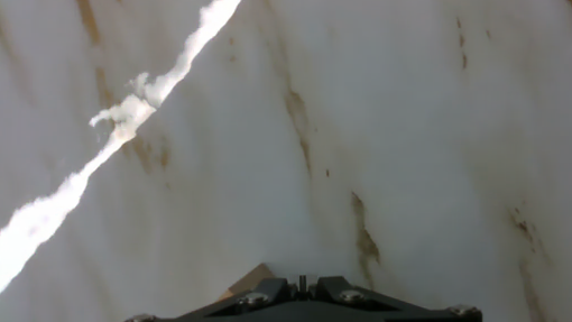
From this vantage point, how far off is pixel (466, 49) in centimeters?
=> 26.6 centimetres
From this vantage point, how far off is pixel (62, 52) in centimeters?
=> 32.3 centimetres
From this vantage point, how far off is pixel (326, 70) in centimeters?
=> 28.4 centimetres
From this vantage point, how far off is pixel (341, 199) in centimeters?
=> 28.1 centimetres
From this vantage point, how far off is pixel (453, 110) in centimeters?
=> 26.7 centimetres
From this vantage point, how far off is pixel (268, 86) in centimeters?
=> 29.2 centimetres
